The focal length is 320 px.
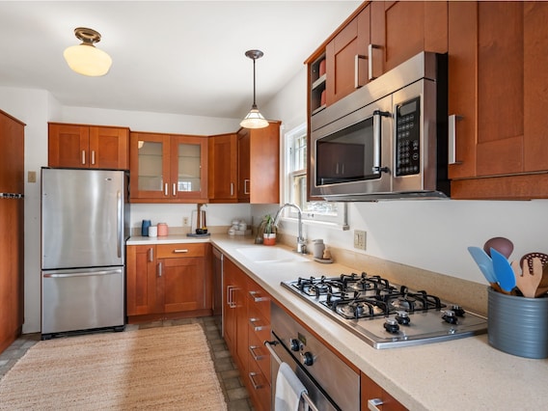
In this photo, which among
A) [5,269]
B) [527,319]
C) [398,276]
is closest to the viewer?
[527,319]

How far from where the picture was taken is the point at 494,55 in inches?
33.6

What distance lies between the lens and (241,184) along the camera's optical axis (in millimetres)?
3488

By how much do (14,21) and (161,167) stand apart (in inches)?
74.7

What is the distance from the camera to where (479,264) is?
37.3 inches

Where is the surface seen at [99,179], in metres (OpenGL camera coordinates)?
(-1.70, 0.25, -3.04)

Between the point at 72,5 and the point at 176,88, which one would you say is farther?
the point at 176,88

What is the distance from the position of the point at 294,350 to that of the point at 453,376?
63 cm

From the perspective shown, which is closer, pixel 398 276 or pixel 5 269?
pixel 398 276

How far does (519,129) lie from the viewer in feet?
2.59

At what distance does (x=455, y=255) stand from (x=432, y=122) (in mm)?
616

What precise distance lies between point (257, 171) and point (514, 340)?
2.52 metres

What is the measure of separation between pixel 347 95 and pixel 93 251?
9.15 feet

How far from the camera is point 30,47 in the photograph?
2275 mm

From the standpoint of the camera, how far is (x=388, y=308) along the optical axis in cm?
118

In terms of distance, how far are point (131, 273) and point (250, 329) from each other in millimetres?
1862

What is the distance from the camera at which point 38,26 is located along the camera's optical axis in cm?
200

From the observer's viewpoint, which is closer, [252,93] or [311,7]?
[311,7]

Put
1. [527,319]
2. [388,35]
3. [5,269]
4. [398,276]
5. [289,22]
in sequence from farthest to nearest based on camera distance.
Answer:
1. [5,269]
2. [289,22]
3. [398,276]
4. [388,35]
5. [527,319]

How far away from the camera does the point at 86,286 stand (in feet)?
9.87

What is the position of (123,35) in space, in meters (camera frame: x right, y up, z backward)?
(-1.02, 1.15, -2.12)

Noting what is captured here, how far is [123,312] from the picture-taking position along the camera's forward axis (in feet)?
10.3

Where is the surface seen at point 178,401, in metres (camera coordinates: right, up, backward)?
(-0.62, -1.26, -2.02)
